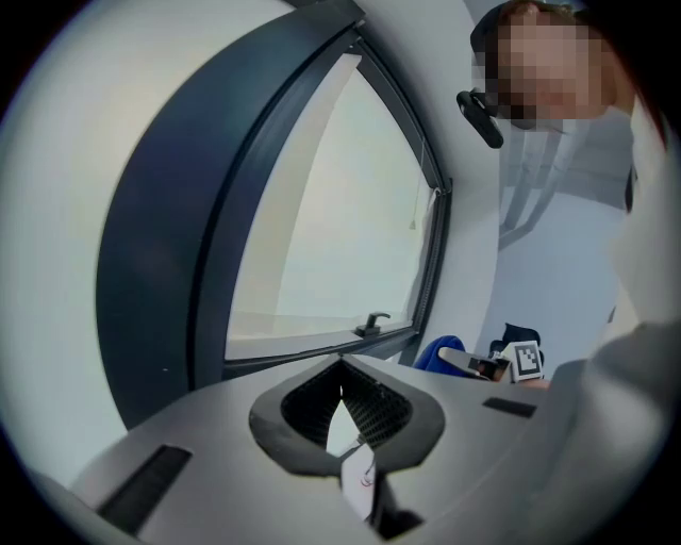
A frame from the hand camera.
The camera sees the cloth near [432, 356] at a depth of 24.3 cm.
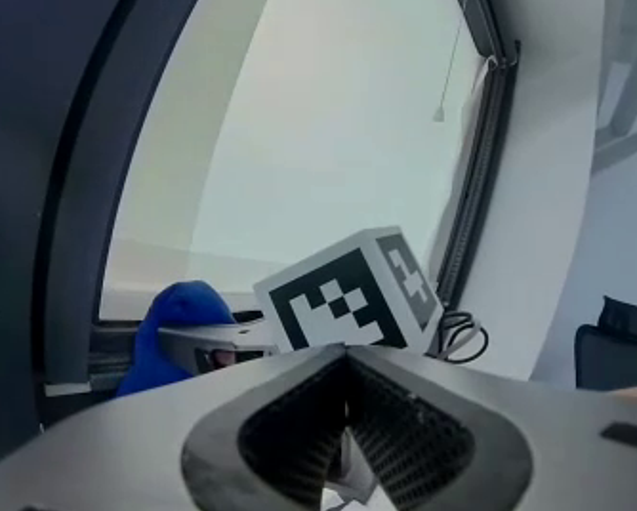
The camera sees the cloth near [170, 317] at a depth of 20.9 cm.
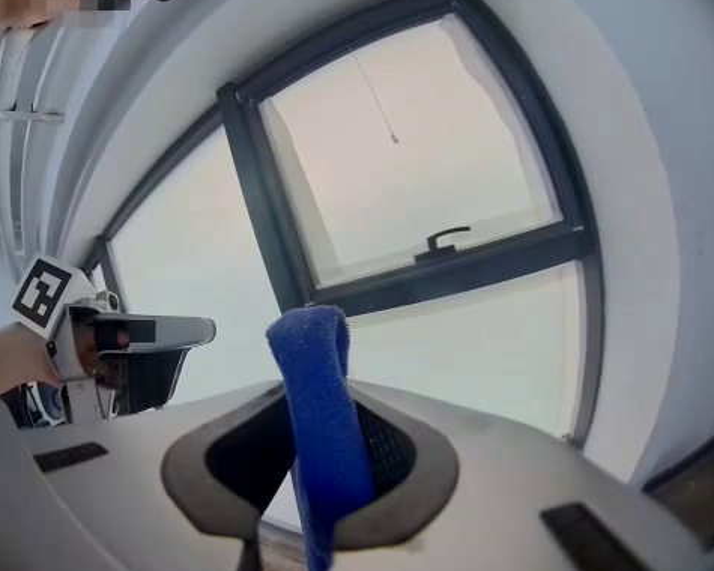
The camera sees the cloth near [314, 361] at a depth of 7.7 cm.
